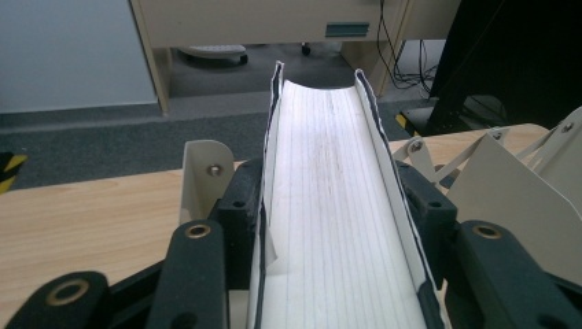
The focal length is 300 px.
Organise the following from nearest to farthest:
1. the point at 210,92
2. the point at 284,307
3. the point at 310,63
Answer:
the point at 284,307 < the point at 210,92 < the point at 310,63

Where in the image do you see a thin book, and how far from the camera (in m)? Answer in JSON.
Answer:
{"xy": [330, 206], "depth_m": 0.083}

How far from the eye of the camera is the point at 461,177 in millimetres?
241

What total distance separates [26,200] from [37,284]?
4.49 inches

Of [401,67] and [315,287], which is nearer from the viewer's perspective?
[315,287]

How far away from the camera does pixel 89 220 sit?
0.317 m

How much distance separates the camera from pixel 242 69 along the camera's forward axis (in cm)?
182.7

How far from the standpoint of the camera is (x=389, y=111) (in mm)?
1637

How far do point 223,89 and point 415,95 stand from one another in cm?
112.6

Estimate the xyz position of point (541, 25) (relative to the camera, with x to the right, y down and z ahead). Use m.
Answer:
(0.954, -0.533, 1.129)

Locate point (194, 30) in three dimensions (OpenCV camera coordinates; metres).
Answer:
(-0.410, -0.568, 1.254)

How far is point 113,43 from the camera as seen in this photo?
1.244 metres

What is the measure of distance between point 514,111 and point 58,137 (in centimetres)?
199.5

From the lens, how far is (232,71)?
1.798m

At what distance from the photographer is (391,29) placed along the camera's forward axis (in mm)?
1443

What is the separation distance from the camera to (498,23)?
111.9cm

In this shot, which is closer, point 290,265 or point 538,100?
point 290,265

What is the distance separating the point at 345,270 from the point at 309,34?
144.6 centimetres
